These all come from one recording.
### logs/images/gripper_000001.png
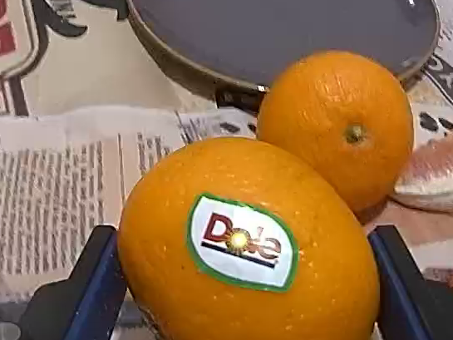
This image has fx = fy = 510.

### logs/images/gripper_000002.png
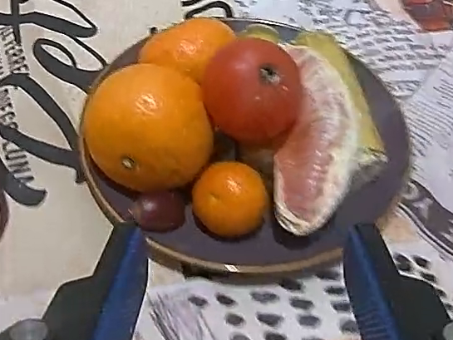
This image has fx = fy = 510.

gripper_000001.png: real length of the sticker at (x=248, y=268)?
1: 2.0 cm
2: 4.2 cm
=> 1
